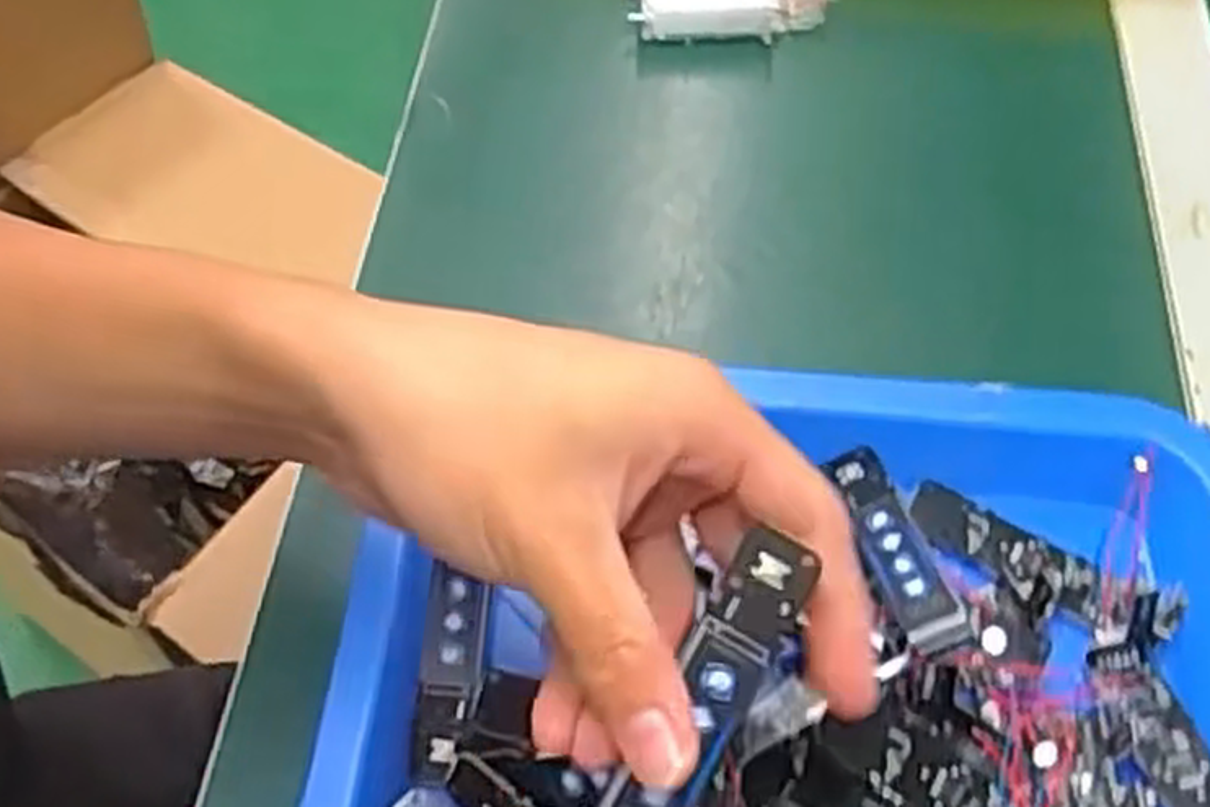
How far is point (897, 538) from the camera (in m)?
0.36
